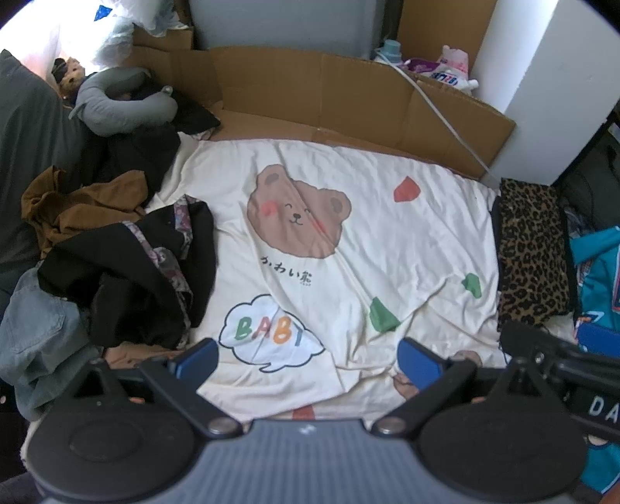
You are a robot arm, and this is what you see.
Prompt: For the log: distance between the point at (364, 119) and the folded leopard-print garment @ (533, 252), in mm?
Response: I'd say 479 millimetres.

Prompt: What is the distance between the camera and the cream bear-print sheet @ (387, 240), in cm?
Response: The cream bear-print sheet @ (387, 240) sits about 52.8 centimetres away.

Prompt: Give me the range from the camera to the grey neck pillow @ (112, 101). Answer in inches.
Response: Close to 17.7 inches.

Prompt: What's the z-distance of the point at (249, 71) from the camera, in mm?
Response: The point at (249, 71) sits about 570 millimetres away.

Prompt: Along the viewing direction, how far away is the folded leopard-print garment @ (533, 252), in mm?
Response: Depth: 438 millimetres.

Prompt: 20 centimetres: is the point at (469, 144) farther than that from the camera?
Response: Yes.

